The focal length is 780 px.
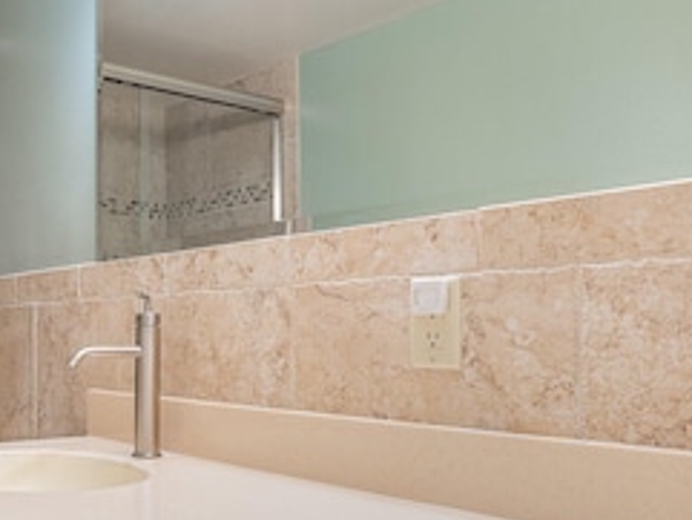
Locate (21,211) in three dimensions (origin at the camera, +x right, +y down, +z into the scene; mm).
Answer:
(-907, -141, 2060)

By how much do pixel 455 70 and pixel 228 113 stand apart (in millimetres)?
480

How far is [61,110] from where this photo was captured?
193 cm

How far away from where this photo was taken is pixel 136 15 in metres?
1.73

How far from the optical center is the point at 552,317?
0.96 meters

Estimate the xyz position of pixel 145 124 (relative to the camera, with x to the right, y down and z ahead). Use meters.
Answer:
(-0.44, -0.29, 1.68)

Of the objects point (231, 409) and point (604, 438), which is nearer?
point (604, 438)

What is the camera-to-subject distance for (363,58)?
1.27 m

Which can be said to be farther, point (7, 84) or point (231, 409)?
point (7, 84)

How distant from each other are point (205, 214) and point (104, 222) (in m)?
0.41

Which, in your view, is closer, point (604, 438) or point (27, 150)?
point (604, 438)

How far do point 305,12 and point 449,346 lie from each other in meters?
0.64

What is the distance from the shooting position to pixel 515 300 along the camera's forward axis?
993 mm

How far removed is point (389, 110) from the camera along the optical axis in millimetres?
1221

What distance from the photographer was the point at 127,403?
58.6 inches

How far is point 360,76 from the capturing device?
4.14 feet

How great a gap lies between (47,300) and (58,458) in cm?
61

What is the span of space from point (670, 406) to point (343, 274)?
0.46 m

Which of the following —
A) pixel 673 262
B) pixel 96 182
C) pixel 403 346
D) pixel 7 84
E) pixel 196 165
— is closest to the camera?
pixel 673 262

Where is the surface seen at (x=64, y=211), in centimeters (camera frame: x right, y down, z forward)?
(-71, -13, 189)

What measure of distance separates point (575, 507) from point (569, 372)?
148 millimetres

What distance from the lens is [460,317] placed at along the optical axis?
1.03 metres

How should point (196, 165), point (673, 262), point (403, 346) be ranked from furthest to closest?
point (196, 165) > point (403, 346) > point (673, 262)
